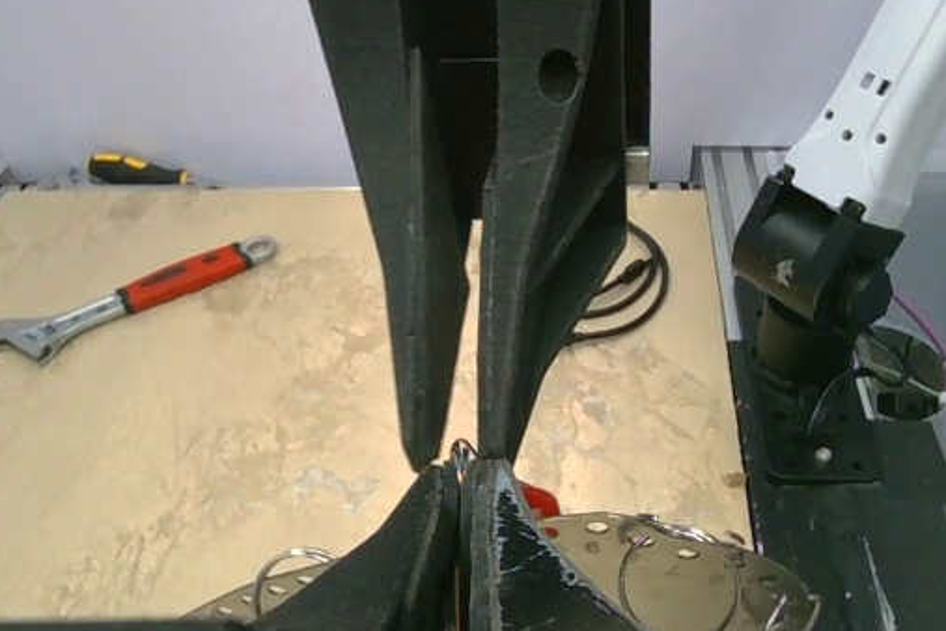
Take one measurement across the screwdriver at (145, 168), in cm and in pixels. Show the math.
Physical size ≈ 9.6 cm
Endpoints: (88, 168), (183, 168)
Size in the image = 183 - 88 = 95 px
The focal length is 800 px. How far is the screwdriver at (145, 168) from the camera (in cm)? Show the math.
Depth = focal length × physical size / size in the image = 800 × 9.6 / 95 = 80.8 cm
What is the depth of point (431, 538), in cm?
10.5
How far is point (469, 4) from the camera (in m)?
0.158
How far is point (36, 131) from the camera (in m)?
0.846
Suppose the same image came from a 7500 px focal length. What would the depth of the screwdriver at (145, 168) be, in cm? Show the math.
Depth = focal length × physical size / size in the image = 7500 × 9.6 / 95 = 757.9 cm
